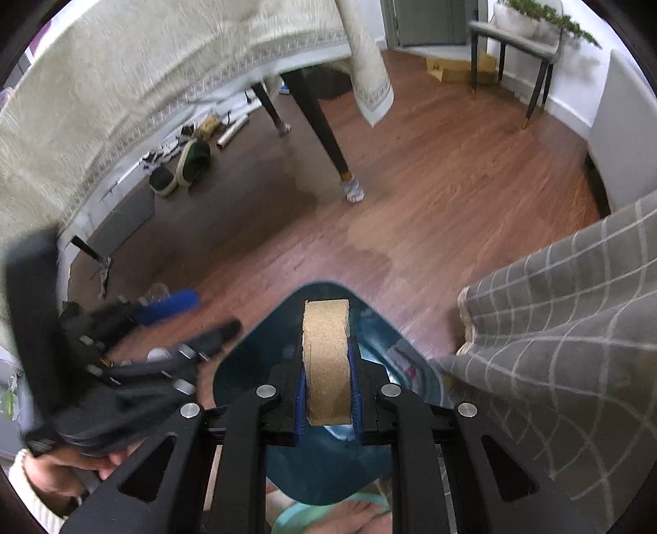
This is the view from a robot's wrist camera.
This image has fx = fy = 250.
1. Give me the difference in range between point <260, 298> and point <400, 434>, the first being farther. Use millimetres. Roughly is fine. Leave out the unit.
577
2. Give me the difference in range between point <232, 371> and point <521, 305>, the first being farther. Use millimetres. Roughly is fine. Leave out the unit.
72
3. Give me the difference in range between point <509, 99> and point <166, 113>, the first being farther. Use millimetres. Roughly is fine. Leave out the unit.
610
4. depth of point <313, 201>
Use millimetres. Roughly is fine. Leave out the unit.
737
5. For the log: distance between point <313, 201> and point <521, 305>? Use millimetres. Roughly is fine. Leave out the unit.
633
